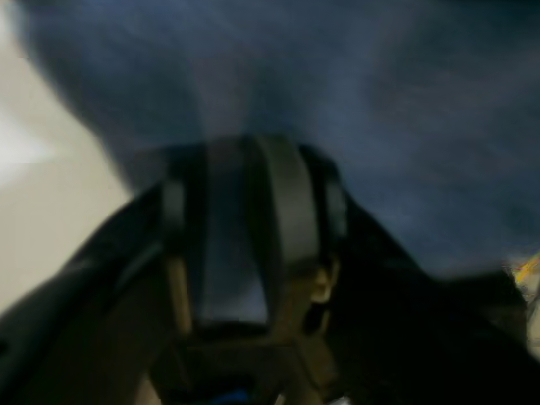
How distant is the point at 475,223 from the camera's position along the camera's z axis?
0.134 m

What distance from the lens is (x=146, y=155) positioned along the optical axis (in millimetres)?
122

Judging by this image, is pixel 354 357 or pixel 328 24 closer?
pixel 354 357

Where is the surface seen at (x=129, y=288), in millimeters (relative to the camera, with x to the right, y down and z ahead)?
(-24, 15, 75)

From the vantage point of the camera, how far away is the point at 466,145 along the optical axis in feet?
0.410

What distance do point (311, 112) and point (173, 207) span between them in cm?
4.8

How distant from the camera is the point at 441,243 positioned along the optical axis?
0.451ft

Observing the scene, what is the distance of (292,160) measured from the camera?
9.2 centimetres

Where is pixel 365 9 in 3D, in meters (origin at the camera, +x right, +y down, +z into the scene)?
(0.024, -0.049, 0.115)

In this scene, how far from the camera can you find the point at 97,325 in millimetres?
68

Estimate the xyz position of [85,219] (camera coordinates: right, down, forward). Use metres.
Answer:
(-0.065, 0.006, 0.153)

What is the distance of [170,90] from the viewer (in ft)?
0.369

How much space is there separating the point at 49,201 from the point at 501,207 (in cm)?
14.5

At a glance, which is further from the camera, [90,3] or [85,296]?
[90,3]

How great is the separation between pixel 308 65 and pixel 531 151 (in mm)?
66

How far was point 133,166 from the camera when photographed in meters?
0.124

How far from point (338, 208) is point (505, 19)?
71mm

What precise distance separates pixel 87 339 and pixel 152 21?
0.076m

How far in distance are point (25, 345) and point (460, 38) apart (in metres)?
0.117

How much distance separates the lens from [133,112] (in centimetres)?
11.6

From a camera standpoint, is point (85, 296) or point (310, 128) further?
point (310, 128)
